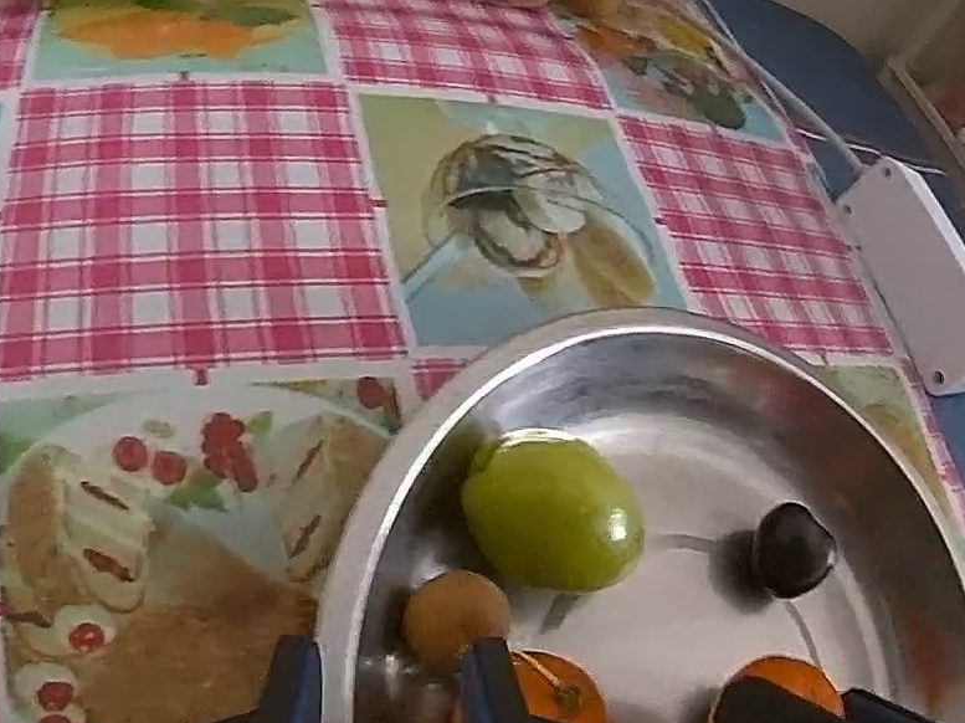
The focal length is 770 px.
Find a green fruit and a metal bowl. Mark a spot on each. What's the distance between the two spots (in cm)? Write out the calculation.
Green fruit: at (552, 514), depth ≈ 18.4 cm
Metal bowl: at (711, 419), depth ≈ 24.0 cm
Offset across the image ≈ 7.4 cm
Depth offset = 24.0 − 18.4 = 5.6 cm
Total distance = √(offset across the image² + depth offset²) = √(7.4² + 5.6²) = 9.3 cm
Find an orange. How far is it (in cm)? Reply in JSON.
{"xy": [558, 688], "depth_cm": 16.9}
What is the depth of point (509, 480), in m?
0.18
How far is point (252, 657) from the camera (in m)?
0.18
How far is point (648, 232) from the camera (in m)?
0.29
